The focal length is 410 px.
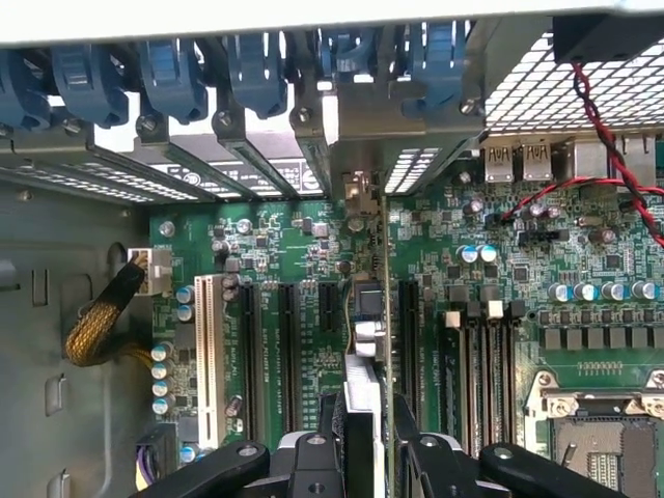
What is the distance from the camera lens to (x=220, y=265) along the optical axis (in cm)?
21.6

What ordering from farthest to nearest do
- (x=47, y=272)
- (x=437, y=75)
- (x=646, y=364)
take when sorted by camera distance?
1. (x=646, y=364)
2. (x=47, y=272)
3. (x=437, y=75)

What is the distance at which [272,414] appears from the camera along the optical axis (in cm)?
21.4

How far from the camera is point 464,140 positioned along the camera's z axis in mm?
114

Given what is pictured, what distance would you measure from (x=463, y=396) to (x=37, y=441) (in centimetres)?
18.4

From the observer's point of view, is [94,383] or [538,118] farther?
[94,383]

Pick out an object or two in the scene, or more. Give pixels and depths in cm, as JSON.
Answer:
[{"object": "motherboard", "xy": [291, 248], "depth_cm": 21.5}]

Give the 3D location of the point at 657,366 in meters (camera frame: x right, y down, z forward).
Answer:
(0.164, 0.057, 0.203)

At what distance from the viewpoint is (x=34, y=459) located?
0.485ft

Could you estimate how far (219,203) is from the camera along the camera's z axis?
217 mm

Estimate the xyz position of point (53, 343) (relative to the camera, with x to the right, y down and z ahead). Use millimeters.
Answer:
(-109, 35, 159)

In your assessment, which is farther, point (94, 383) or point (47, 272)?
point (94, 383)

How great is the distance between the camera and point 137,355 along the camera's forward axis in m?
0.210

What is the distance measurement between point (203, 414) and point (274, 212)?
10.8cm

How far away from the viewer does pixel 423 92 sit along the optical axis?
0.305 feet

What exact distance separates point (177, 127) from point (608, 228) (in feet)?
0.670

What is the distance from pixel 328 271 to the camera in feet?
0.701

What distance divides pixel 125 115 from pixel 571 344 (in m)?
0.211
